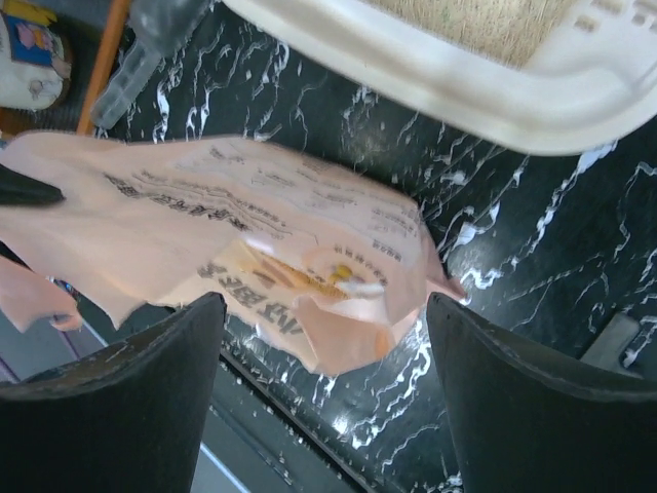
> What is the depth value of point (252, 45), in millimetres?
407 mm.
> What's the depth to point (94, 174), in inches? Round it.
8 in.
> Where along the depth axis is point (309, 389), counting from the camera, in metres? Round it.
0.45 m.
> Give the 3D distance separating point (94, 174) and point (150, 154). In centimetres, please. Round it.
4 cm.
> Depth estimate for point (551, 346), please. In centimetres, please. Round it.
34 cm.
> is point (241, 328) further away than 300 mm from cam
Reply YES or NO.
YES.
